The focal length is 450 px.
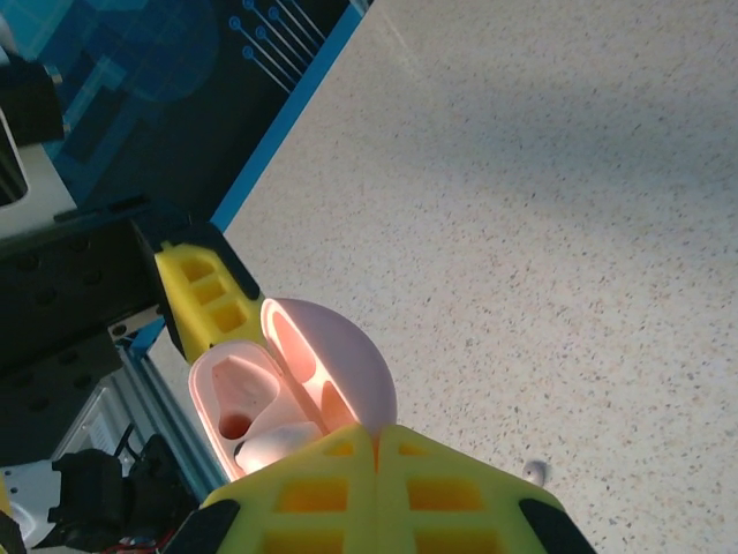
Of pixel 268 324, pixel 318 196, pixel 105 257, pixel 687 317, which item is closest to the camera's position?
pixel 268 324

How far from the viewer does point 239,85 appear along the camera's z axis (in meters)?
0.72

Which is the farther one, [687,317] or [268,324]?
[687,317]

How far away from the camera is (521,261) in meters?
0.41

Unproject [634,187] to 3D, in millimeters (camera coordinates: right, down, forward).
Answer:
(224, -80, 379)

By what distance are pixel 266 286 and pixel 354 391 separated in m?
0.53

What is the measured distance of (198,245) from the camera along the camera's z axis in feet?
0.54

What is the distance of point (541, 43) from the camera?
0.49m

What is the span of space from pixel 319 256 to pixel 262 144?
1.000 feet

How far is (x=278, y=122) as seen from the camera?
758 mm

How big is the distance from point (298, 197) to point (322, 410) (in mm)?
562

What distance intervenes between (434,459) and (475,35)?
1.963 ft

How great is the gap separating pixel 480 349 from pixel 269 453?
0.33 meters

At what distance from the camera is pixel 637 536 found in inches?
11.60

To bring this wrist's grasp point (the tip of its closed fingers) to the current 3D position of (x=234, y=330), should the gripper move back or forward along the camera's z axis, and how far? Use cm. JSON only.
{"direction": "forward", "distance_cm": 5.9}

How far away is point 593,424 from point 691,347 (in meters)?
0.09

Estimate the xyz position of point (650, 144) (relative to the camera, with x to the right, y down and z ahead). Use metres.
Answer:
(0.241, -0.118, 0.385)

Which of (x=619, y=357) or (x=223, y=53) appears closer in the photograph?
(x=619, y=357)

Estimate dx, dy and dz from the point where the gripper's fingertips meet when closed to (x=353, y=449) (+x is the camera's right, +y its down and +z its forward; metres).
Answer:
(-0.004, -0.005, -0.013)

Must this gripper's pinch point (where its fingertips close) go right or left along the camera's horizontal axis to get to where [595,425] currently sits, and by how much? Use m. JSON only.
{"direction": "right", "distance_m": 0.165}

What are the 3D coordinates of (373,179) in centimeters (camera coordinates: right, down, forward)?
(0.3, -12.8, 56.5)

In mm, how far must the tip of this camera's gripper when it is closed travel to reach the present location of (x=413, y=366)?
348

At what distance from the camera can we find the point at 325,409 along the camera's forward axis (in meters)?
0.10

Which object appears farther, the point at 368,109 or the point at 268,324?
the point at 368,109

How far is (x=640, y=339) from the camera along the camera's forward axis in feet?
1.10

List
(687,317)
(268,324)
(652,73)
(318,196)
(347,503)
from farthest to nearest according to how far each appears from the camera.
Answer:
(318,196) → (652,73) → (687,317) → (268,324) → (347,503)

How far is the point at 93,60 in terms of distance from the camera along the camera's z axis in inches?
23.05
